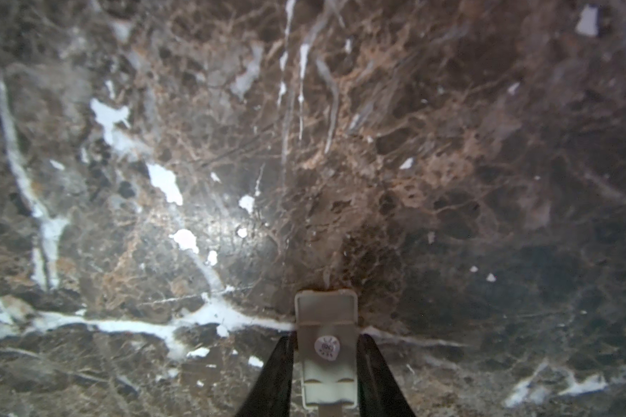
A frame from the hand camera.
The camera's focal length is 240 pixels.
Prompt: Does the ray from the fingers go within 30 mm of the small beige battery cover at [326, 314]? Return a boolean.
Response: True

